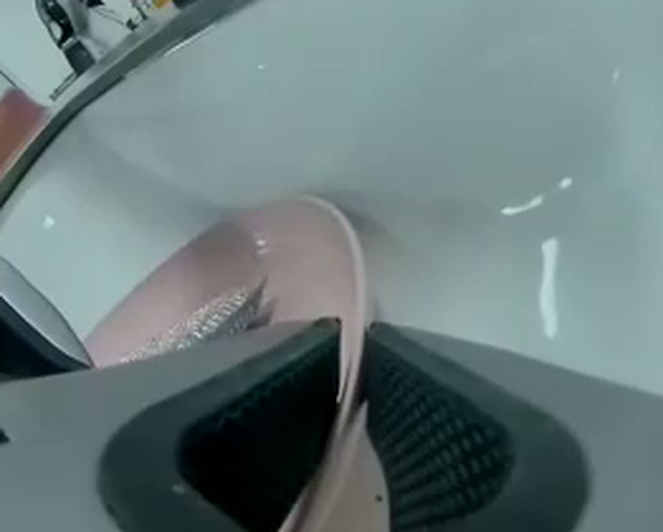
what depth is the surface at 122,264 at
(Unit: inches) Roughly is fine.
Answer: roughly 12 inches
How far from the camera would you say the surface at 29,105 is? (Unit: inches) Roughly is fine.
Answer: roughly 38 inches
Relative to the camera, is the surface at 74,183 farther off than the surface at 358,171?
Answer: yep
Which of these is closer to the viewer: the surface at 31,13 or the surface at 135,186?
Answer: the surface at 135,186
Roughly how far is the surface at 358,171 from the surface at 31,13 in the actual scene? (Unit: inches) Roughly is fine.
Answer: roughly 194 inches
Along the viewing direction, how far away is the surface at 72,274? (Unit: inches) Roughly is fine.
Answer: roughly 11 inches
